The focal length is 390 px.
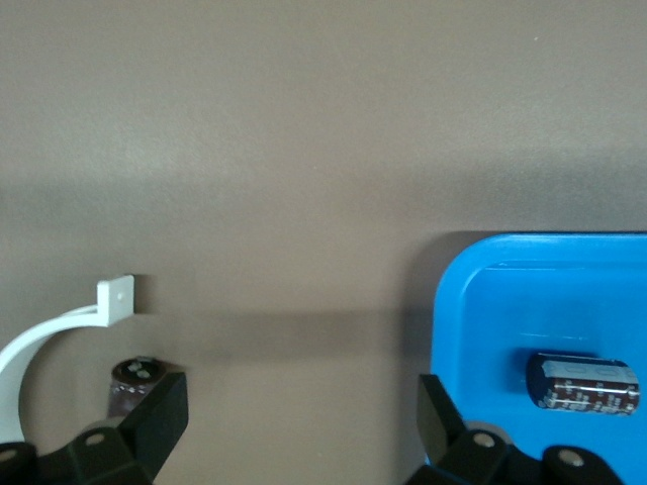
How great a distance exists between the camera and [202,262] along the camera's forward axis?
233 mm

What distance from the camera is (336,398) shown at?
0.245 metres

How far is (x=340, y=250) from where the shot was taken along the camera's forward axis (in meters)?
0.229

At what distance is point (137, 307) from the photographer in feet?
0.788

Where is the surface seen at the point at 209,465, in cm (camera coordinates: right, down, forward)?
(-7.8, 14.5, 25.8)

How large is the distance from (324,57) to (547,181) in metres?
0.141

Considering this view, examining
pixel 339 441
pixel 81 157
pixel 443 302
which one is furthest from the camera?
pixel 339 441

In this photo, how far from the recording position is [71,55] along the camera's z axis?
0.216 metres

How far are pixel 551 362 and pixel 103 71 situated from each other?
296mm

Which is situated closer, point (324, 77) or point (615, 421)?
point (324, 77)

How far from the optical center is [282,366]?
0.797ft

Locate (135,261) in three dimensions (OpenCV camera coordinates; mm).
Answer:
(-115, 9, 235)

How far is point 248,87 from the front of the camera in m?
0.215

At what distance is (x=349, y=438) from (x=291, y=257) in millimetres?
123

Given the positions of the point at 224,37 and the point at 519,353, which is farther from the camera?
the point at 519,353

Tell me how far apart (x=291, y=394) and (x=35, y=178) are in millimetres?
201

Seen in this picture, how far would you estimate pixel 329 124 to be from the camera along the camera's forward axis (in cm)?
21.6

